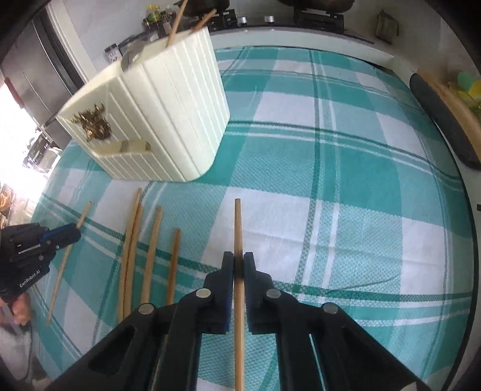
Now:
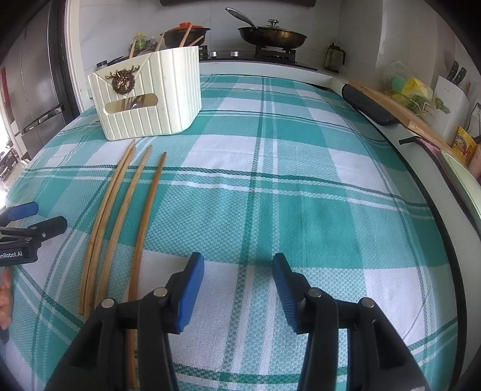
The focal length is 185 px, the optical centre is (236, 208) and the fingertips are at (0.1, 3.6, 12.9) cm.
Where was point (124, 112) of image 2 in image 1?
[116, 156]
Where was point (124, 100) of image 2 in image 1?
[109, 145]
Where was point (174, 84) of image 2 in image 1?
[167, 118]
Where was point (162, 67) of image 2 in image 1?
[137, 100]
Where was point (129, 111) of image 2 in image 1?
[121, 155]
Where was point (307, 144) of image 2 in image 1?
[379, 212]
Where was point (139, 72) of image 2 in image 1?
[108, 113]
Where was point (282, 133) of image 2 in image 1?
[348, 189]
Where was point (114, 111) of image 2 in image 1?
[104, 154]
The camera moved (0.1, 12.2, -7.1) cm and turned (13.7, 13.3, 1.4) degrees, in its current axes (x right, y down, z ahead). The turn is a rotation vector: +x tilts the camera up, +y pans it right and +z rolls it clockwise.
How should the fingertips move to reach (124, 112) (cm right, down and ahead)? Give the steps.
Same point in image 1: (116, 156)
Lens distortion: too large to triangulate
Depth by eye ~ 20.3 cm
Right of the camera ~ -16.1 cm
Down from the camera ~ -13.7 cm
From the fingertips = (right, down, depth) - fingertips = (-16.1, -13.7, 20.3) - (0.1, 3.6, 12.9) = (-16.2, -17.3, 7.4) cm
Between the fingers? no
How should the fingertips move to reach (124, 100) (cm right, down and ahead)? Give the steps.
Same point in image 1: (109, 145)
Lens distortion: too large to triangulate
Depth by eye ~ 19.2 cm
Right of the camera ~ -15.8 cm
Down from the camera ~ -15.2 cm
From the fingertips = (right, down, depth) - fingertips = (-15.8, -15.2, 19.2) - (0.1, 3.6, 12.9) = (-15.9, -18.8, 6.3) cm
Between the fingers? no
